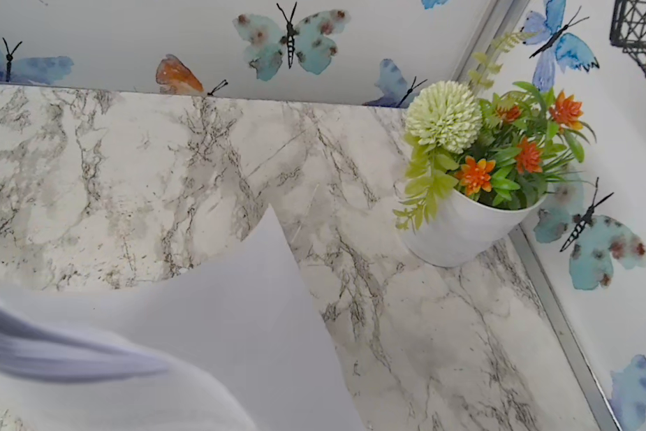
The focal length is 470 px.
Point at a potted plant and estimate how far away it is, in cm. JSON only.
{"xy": [497, 149], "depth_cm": 41.5}
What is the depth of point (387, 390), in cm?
42.3
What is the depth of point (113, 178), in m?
0.500
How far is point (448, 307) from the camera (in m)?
0.485
